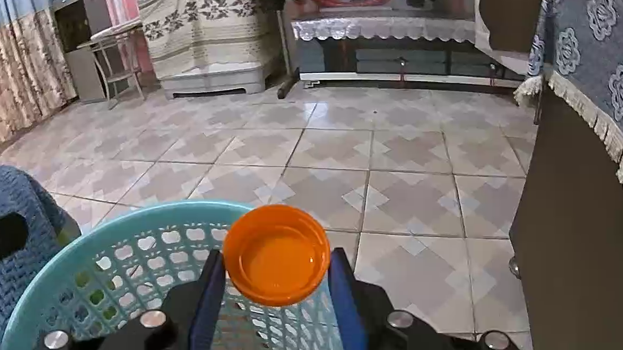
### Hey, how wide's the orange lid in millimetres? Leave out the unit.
39

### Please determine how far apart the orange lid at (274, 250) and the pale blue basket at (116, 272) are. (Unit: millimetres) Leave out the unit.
211

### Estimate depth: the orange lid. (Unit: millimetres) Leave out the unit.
124

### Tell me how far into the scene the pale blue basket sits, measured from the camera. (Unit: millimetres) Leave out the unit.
266

